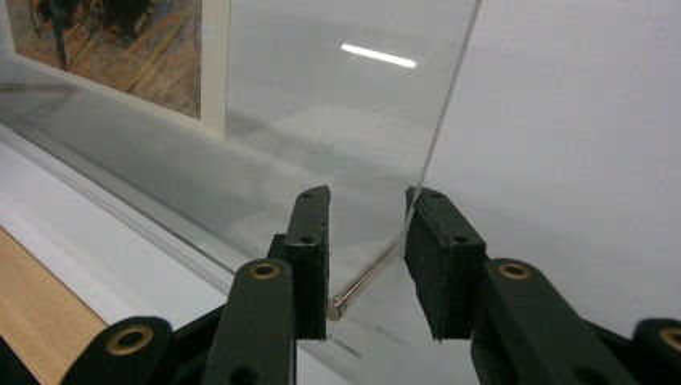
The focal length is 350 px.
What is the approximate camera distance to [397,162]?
0.637ft

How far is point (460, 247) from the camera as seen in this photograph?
74 mm

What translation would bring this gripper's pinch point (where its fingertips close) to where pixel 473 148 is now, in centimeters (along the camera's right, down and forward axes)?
(6.6, -3.1, 8.5)

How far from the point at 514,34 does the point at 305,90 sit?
0.538 feet

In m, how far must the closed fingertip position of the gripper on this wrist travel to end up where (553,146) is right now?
0.138

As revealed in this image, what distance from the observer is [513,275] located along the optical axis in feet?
0.227

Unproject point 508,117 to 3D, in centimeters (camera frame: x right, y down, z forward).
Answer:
(10.1, -4.5, 20.9)

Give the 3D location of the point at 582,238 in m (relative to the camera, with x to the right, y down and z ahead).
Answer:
(0.110, 0.021, 0.157)

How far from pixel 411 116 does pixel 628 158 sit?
115mm

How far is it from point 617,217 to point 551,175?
0.111 ft

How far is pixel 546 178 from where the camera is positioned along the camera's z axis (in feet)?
0.587

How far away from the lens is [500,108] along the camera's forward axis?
214mm

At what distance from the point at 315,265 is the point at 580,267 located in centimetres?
13.5

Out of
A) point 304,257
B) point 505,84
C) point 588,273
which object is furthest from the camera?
point 505,84

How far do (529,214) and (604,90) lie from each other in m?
0.111

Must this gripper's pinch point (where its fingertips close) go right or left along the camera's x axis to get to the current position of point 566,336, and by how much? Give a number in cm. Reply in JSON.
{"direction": "right", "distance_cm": 2.6}

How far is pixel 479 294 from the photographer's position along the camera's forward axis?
73 millimetres

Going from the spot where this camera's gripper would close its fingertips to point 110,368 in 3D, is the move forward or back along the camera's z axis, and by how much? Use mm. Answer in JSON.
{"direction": "back", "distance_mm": 64}

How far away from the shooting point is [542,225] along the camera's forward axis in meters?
0.164

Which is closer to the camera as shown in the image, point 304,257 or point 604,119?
point 304,257

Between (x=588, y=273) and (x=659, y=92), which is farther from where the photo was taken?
(x=659, y=92)

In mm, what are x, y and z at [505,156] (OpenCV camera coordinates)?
(91, -20, 191)

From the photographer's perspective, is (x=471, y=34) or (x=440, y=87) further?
(x=471, y=34)

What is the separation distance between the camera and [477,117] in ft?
0.694

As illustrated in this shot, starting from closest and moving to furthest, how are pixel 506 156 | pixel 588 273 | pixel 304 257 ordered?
1. pixel 304 257
2. pixel 588 273
3. pixel 506 156

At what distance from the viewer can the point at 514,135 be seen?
0.655 feet

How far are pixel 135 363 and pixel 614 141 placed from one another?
23.2 cm
